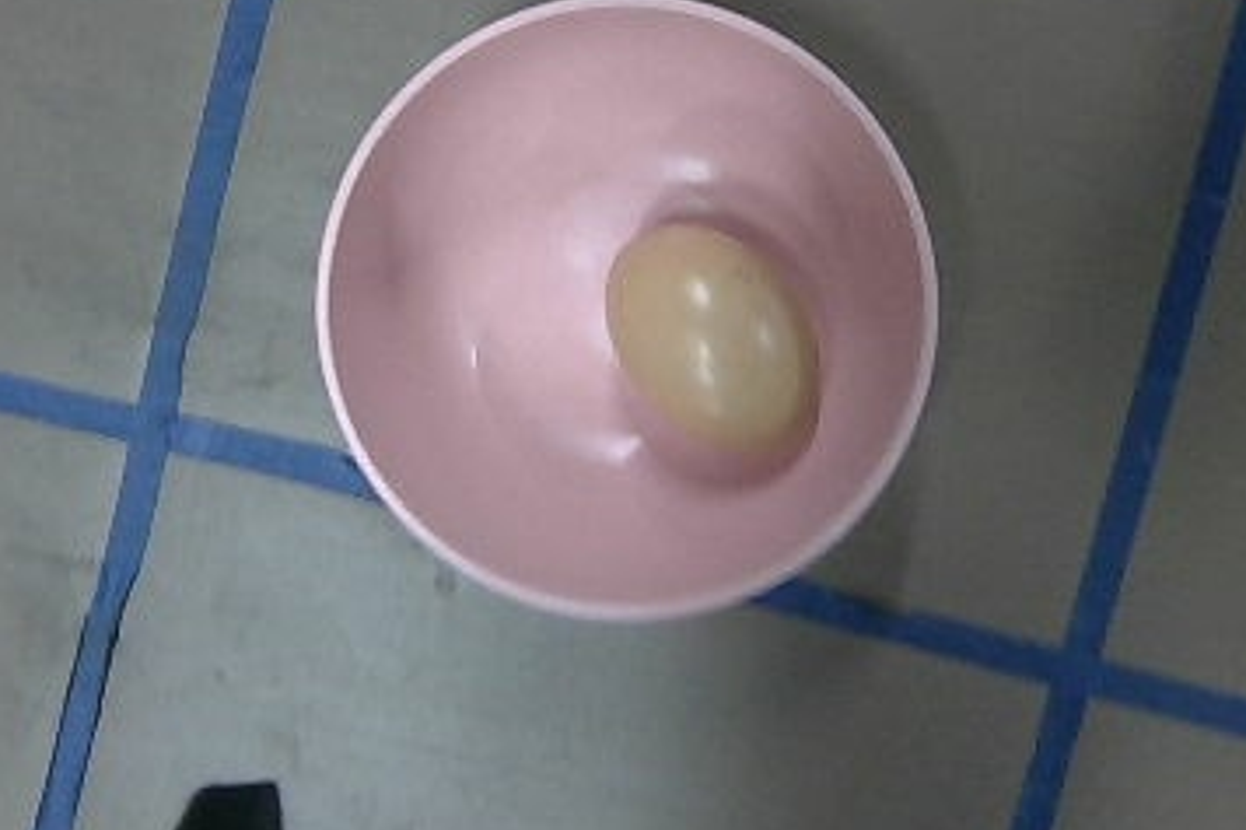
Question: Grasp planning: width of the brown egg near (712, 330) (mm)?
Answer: About 41 mm.

